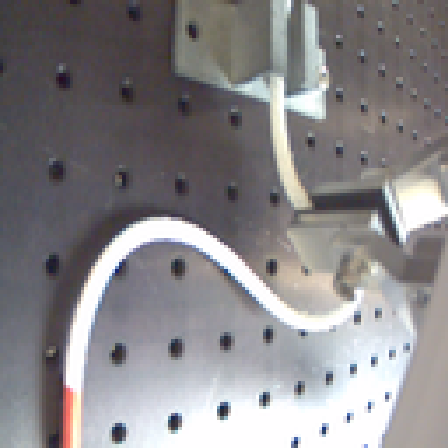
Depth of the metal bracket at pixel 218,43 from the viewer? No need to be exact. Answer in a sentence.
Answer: The z-distance from the camera to the metal bracket at pixel 218,43 is 150 mm.
